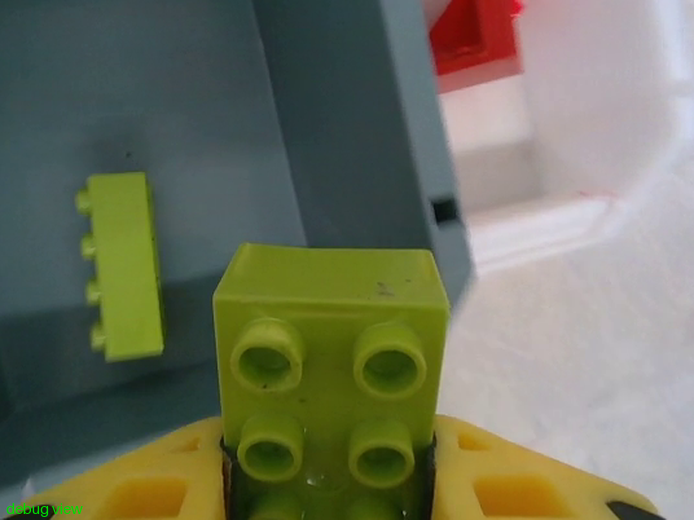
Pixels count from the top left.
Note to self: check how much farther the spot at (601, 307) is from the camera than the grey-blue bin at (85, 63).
Approximately 8.4 cm

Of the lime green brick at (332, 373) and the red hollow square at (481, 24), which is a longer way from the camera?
The red hollow square

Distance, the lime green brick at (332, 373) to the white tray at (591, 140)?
Approximately 20.6 cm

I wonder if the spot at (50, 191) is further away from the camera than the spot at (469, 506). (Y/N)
Y

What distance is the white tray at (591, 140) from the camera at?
Approximately 23.2 cm

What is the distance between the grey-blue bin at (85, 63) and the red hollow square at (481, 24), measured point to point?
Approximately 15.3 cm

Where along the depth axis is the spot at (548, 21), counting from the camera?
Approximately 23.8 cm

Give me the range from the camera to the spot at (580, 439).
Approximately 27.6 cm

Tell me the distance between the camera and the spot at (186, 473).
Approximately 6.9 cm

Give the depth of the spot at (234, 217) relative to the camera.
Approximately 21.4 cm

